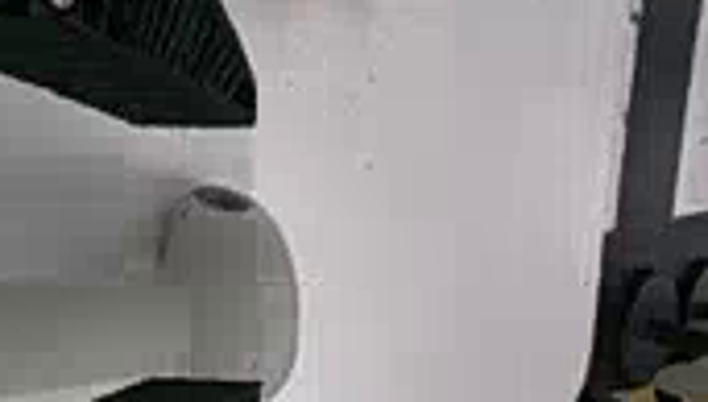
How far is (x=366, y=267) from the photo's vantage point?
16.34 inches

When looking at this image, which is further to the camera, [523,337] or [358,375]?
[523,337]

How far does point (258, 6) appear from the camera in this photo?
35.1 centimetres

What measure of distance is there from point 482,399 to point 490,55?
19.2 cm

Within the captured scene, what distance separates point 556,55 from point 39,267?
0.966 feet

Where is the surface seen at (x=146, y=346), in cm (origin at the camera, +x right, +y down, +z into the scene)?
(-5.6, 4.1, 26.8)

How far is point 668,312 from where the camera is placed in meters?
2.345

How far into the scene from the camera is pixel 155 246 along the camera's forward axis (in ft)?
1.112

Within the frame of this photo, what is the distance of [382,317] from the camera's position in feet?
1.412

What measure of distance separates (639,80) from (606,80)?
1651mm

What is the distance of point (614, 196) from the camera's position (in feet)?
6.863

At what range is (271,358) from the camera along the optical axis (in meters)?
0.276

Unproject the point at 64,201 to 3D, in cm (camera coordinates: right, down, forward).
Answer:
(-8.9, 0.1, 31.3)

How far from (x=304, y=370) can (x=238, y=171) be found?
0.318 ft

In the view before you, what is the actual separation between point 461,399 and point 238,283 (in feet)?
0.803

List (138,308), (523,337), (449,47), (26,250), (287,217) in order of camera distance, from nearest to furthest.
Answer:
(138,308) < (26,250) < (287,217) < (449,47) < (523,337)

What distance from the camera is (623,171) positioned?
6.909 ft

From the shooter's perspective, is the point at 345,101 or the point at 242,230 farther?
the point at 345,101

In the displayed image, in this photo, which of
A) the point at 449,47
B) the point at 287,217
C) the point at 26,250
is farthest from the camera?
the point at 449,47

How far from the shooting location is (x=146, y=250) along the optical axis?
0.337 meters

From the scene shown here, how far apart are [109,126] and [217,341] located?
3.52 inches

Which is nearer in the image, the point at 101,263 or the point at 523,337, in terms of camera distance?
the point at 101,263

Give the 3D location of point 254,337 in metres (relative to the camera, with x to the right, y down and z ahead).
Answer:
(-0.027, 0.040, 0.271)
